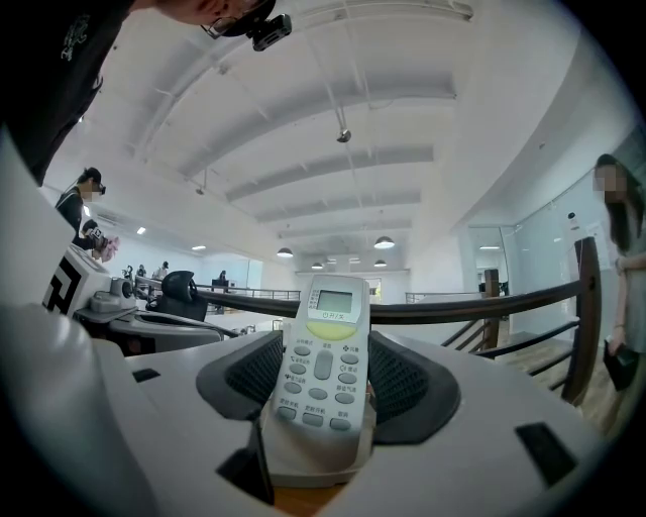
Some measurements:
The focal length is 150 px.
Out of the point at 298,201 and the point at 261,130, the one further from the camera is the point at 298,201.
Out of the point at 338,200 and the point at 407,166, closest to the camera is the point at 407,166.
In this photo, of the point at 206,138 and the point at 288,200, the one closer to the camera is the point at 206,138.
The distance from the camera to the point at 398,259 is 20.3 feet.
